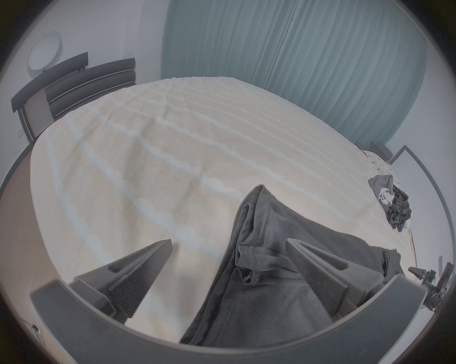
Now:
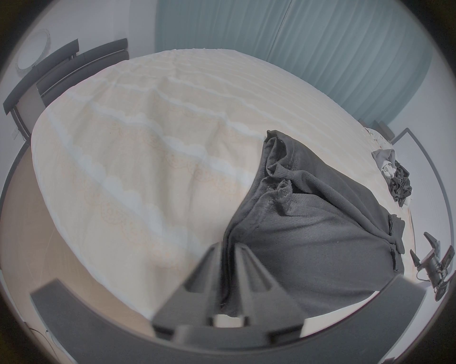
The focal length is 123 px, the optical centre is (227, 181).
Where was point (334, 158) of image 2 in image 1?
[322, 205]
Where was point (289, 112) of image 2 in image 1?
[276, 154]
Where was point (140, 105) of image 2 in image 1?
[120, 156]
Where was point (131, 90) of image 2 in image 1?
[118, 132]
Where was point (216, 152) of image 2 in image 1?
[183, 219]
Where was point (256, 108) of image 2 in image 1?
[239, 155]
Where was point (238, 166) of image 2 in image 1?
[203, 235]
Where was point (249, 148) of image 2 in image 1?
[219, 212]
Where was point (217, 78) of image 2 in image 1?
[206, 117]
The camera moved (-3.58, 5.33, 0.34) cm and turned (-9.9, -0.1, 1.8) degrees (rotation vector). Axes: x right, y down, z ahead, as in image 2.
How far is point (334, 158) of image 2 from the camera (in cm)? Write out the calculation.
In image 1: (322, 205)
Lens distortion: too large to triangulate
Depth ≈ 20.5 cm
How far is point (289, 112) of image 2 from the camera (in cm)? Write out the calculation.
In image 1: (276, 154)
Lens distortion: too large to triangulate
Depth ≈ 24.7 cm
